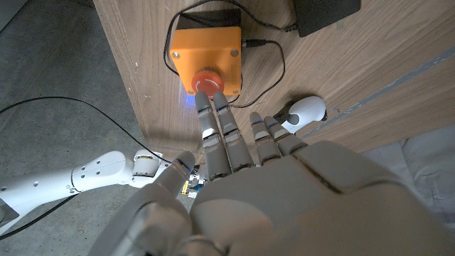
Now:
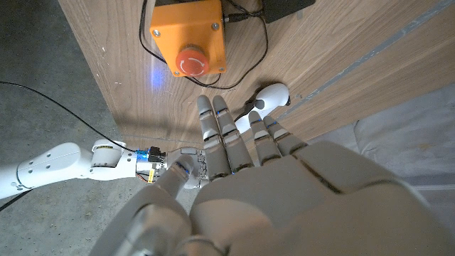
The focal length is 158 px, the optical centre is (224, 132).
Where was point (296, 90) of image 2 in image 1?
[333, 104]
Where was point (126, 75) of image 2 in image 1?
[156, 88]
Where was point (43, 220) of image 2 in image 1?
[73, 223]
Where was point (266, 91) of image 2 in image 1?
[300, 104]
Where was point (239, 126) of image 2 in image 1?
hidden
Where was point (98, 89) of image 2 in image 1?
[129, 102]
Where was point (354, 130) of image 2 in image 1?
[402, 149]
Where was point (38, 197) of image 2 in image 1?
[71, 200]
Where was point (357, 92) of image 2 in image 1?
[410, 105]
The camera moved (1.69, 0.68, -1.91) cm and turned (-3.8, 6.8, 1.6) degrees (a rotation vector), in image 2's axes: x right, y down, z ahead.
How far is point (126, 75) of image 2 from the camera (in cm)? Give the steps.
Same point in image 1: (156, 88)
Lens distortion: small
Corrected for the turn = (156, 88) rotated by (3.8, -6.8, -1.6) degrees = (129, 76)
Disparity in x = 129 - 126 = 3 px, too small to triangulate
Depth by eye ≈ 32.0 cm
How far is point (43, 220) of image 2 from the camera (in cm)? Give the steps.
Same point in image 1: (73, 223)
Lens distortion: small, but non-square pixels can throw off triangulation
Depth by eye ≈ 61.9 cm
